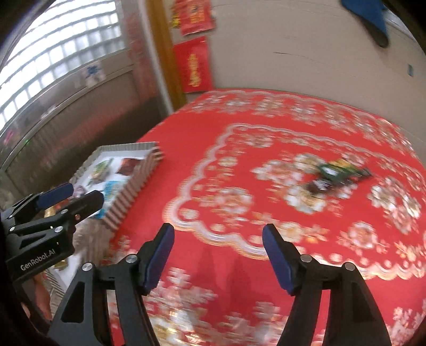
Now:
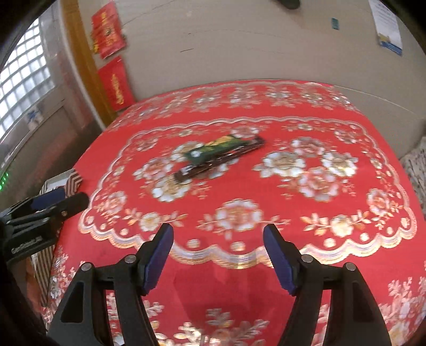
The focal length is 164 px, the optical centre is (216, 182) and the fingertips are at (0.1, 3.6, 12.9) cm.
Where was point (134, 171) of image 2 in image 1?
[252, 167]
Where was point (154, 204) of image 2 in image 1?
[292, 213]
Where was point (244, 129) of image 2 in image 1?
[351, 156]
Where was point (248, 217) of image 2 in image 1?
[369, 238]
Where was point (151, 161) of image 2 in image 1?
[273, 163]
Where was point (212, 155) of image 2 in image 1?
[343, 177]
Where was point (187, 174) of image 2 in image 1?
[324, 190]
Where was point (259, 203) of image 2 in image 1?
[374, 228]
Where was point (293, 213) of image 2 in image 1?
[391, 239]
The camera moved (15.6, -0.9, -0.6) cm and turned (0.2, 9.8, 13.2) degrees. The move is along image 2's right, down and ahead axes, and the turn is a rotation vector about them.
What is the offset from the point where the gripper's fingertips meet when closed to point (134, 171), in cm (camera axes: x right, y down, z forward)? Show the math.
Match in image 1: (252, 167)
Lens distortion: too large to triangulate
Estimated depth ≈ 27.1 cm
Right of the camera ≈ -15.0 cm
Down from the camera ≈ -2.2 cm
From the fingertips = (right, down, depth) − fingertips = (-15.0, -2.2, 27.1) − (0.1, 3.6, 12.9) = (-15.1, -5.8, 14.2) cm
Between the fingers? no
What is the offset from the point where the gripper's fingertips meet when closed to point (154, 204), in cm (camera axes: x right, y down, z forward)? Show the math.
Match in image 1: (292, 213)
Lens distortion: too large to triangulate
Estimated depth ≈ 21.3 cm
Right of the camera ≈ -8.5 cm
Down from the camera ≈ 3.0 cm
From the fingertips = (right, down, depth) − fingertips = (-8.5, 3.0, 21.3) − (0.1, 3.6, 12.9) = (-8.6, -0.6, 8.4) cm
Between the fingers? no
